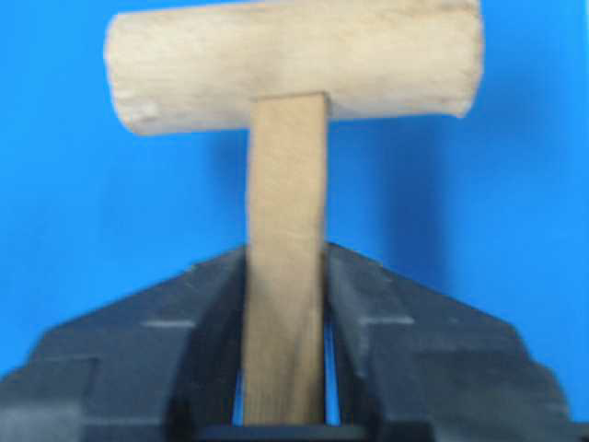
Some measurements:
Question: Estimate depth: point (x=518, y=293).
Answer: about 0.201 metres

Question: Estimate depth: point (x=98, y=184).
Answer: about 0.242 metres

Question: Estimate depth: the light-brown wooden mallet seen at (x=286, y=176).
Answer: about 0.145 metres

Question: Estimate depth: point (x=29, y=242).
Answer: about 0.242 metres

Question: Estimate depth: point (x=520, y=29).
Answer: about 0.227 metres

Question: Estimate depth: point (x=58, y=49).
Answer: about 0.266 metres

